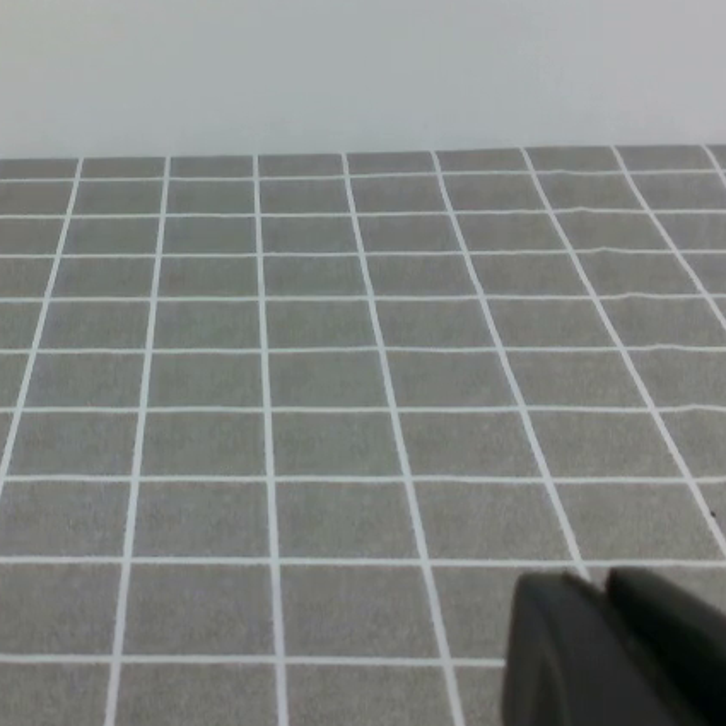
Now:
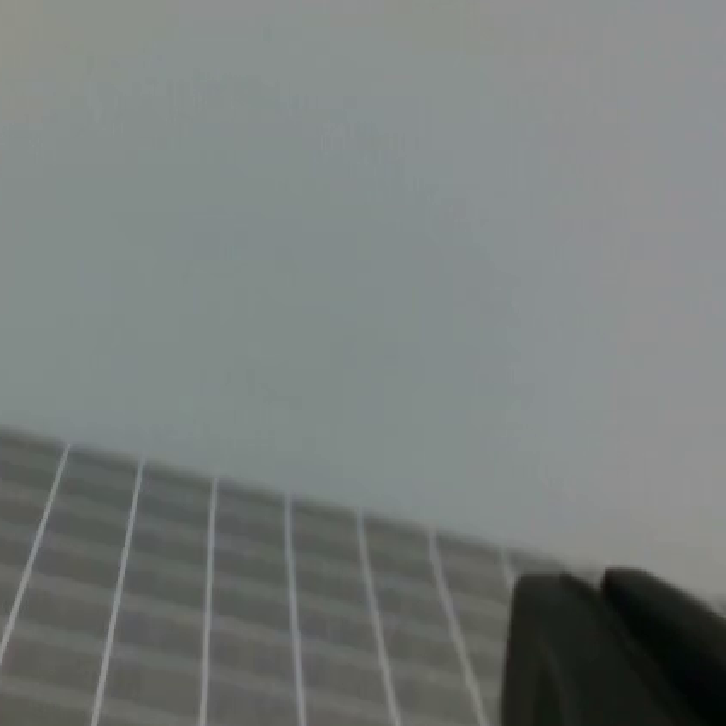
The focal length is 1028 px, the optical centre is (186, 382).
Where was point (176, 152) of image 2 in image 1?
out of view
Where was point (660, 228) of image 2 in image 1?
out of view
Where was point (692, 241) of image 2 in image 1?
out of view
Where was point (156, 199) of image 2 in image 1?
out of view
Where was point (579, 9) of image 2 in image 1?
out of view
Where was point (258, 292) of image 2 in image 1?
out of view
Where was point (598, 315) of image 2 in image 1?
out of view
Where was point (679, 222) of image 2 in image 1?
out of view
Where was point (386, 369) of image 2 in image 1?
out of view
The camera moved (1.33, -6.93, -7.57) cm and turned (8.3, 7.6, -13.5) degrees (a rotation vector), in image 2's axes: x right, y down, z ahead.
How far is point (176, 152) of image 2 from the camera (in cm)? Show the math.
In image 1: out of view, so can't triangulate
Estimated depth ≈ 45.1 cm
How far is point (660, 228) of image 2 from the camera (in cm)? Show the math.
In image 1: out of view, so can't triangulate
Estimated depth ≈ 47.5 cm
